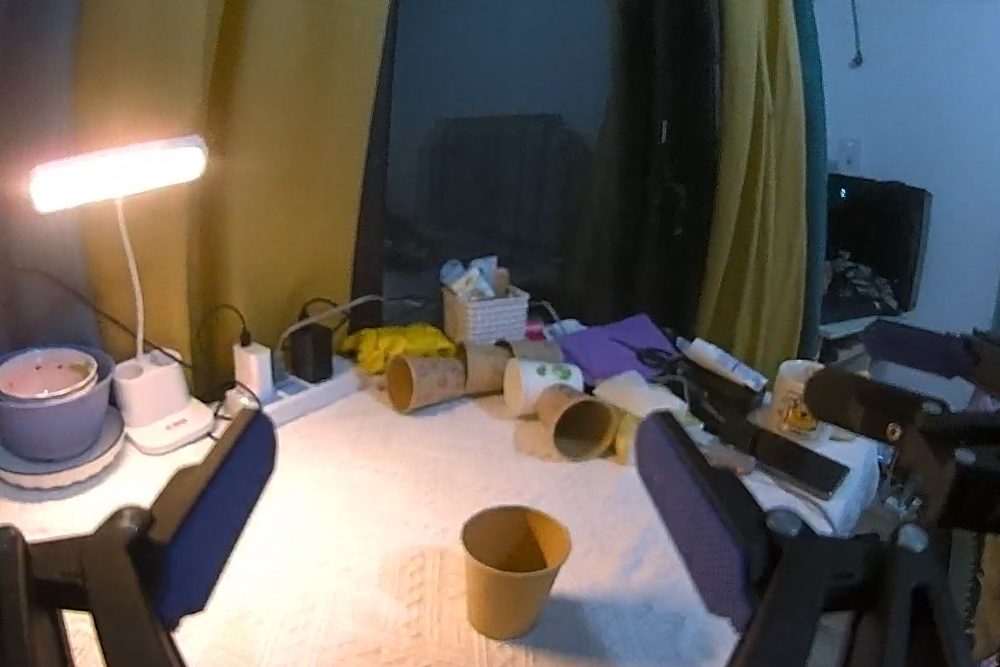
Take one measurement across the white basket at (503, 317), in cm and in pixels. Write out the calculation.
Actual size ≈ 11.7 cm
Edge pixels: (444, 317), (527, 314)
Size in pixels = √((527 - 444)² + (317 - 314)²) = 83 px
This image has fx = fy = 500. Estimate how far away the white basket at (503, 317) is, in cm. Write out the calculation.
Depth = focal length × actual size / size in pixels = 500 × 11.7 / 83 = 70.5 cm
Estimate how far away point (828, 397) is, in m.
0.128
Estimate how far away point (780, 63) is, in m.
0.996
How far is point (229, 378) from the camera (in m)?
0.559
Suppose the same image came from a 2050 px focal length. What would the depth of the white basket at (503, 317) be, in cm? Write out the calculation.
Depth = focal length × actual size / size in pixels = 2050 × 11.7 / 83 = 289.0 cm
